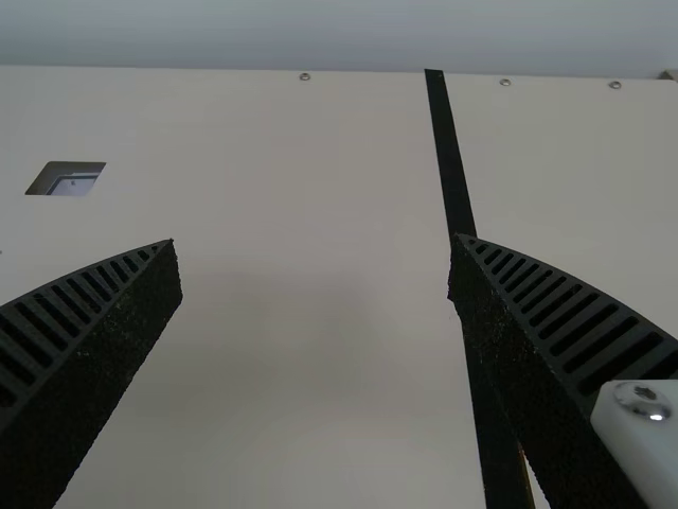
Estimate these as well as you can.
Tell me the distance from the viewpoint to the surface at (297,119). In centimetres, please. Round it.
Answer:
around 47 centimetres
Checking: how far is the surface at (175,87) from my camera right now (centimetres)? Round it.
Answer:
around 52 centimetres
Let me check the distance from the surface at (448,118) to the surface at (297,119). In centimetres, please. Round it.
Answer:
around 17 centimetres
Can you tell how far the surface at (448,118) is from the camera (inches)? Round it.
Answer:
around 18 inches
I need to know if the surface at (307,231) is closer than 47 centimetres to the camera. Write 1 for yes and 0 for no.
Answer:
1
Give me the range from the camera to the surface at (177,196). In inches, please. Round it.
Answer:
around 16 inches
